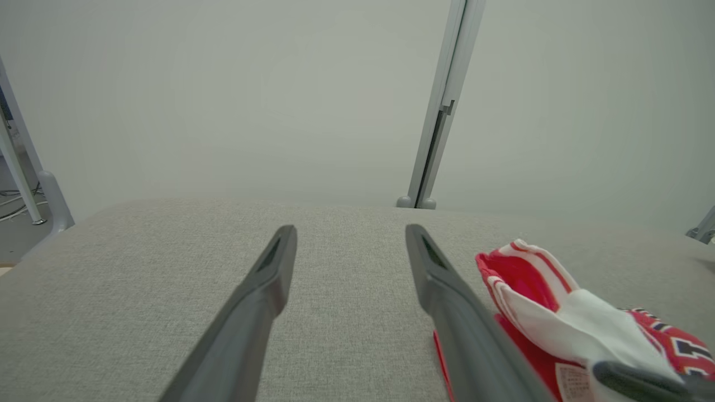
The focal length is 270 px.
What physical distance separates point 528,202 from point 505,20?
49.4 centimetres

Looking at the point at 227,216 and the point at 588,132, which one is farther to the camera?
the point at 588,132

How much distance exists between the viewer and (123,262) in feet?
0.88

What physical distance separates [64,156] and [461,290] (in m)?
1.00

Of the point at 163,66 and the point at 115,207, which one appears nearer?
the point at 115,207

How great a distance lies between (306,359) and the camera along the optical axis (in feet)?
0.65

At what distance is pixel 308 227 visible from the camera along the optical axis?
1.170ft

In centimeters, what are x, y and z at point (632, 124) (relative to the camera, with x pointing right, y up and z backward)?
(74.5, 24.6, -70.5)

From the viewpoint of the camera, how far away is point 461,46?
60.8cm

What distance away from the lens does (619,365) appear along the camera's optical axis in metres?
0.12

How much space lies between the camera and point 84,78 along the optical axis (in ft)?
1.90

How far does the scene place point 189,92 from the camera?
24.17 inches

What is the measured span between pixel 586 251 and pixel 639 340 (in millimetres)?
325

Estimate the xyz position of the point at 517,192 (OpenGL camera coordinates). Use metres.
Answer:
(0.469, 0.063, -0.797)

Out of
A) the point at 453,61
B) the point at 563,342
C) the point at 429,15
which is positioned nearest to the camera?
the point at 563,342

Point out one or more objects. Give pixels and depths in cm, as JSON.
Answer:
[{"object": "grey padded bench", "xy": [139, 268], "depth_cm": 26.1}, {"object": "garment", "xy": [519, 279], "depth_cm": 21.1}, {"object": "pale wall", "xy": [223, 83], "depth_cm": 61.1}, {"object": "slim grey post", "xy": [441, 111], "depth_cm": 68.9}]

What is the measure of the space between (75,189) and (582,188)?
145.9 cm

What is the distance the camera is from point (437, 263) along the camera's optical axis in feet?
0.28
